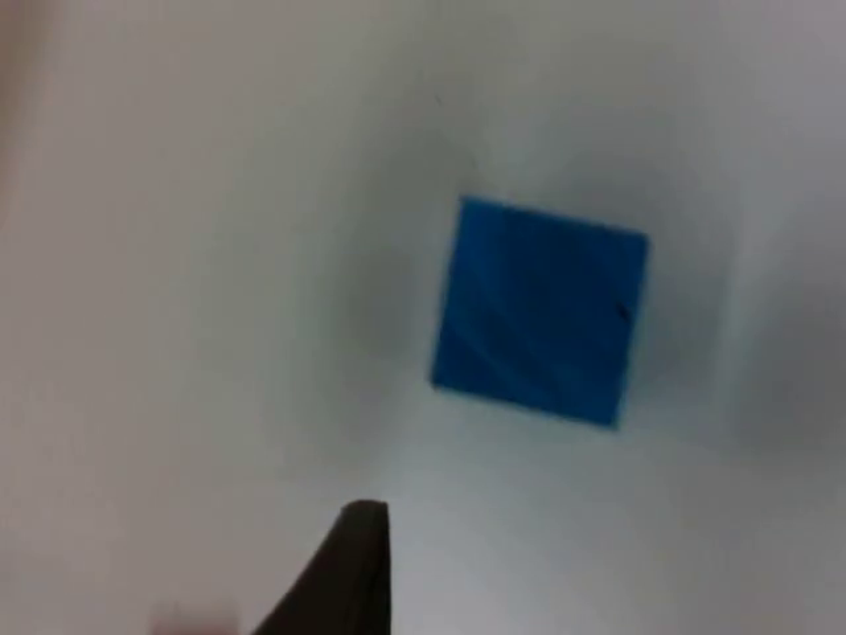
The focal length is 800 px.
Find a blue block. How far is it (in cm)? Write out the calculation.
Pixel: (542, 298)
Endpoints: (446, 293), (632, 331)
Apparent size = sqrt((632 - 446)**2 + (331 - 293)**2) = 190 px
Physical size ~ 4.8 cm
Distance from the camera = focal length * physical size / apparent size = 800 * 4.8 / 190 = 20.2 cm
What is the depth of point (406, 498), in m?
0.25
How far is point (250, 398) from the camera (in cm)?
25.8
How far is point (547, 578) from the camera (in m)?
0.25
